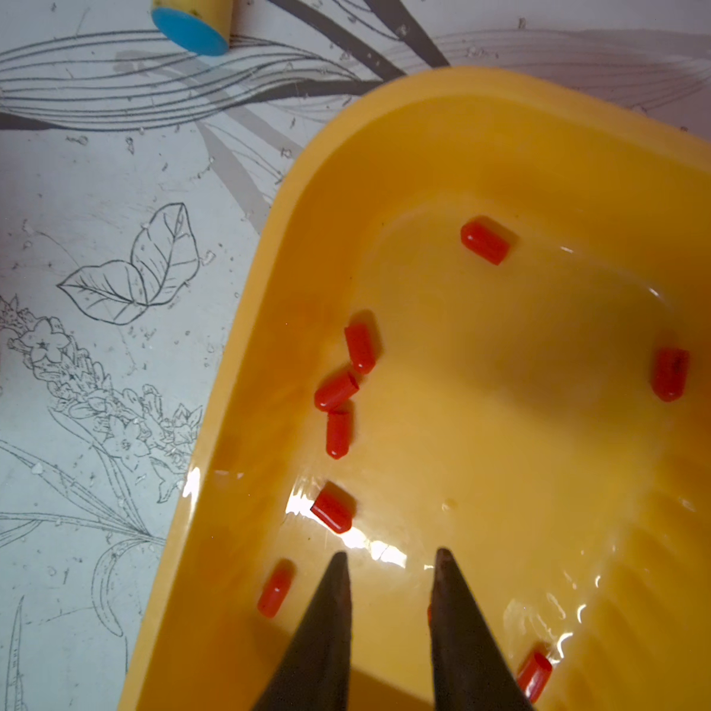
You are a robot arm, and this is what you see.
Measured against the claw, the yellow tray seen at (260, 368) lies left.
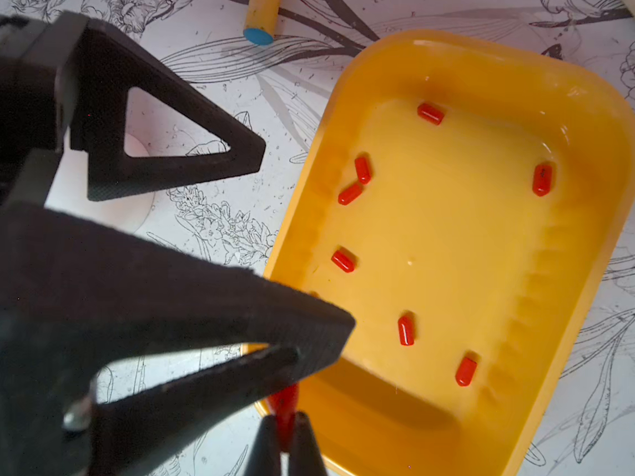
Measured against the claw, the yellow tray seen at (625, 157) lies right.
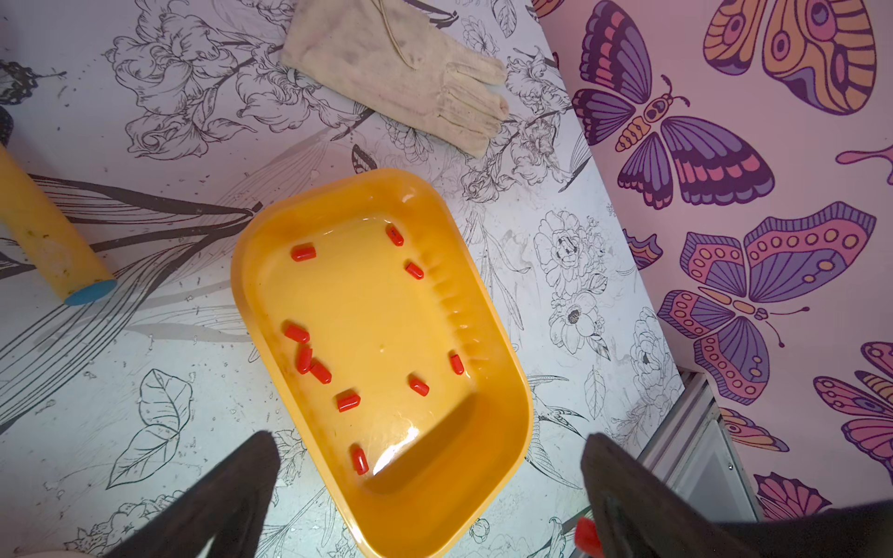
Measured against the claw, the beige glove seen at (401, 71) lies left.
